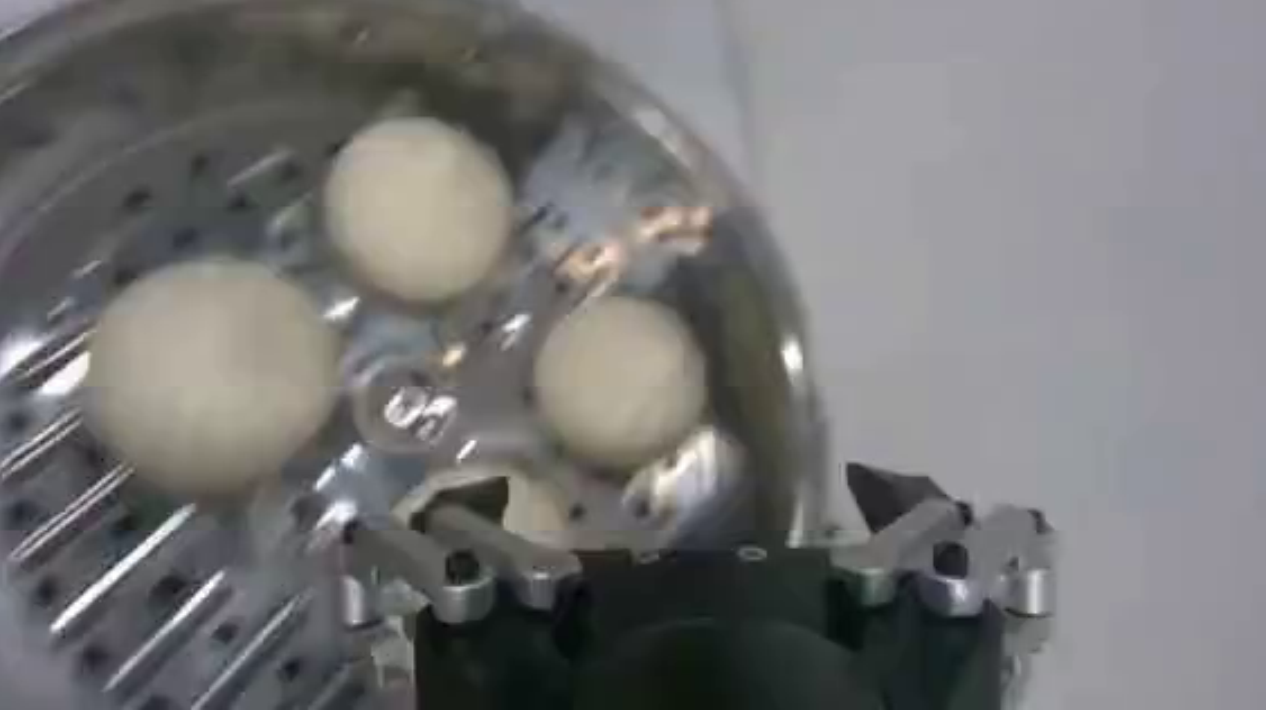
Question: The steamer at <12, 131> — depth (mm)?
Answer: ~216 mm

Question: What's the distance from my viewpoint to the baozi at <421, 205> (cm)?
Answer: ~27.1 cm

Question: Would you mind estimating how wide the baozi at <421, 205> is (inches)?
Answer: ~2.8 in

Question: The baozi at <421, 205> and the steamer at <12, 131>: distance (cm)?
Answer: ~12.1 cm

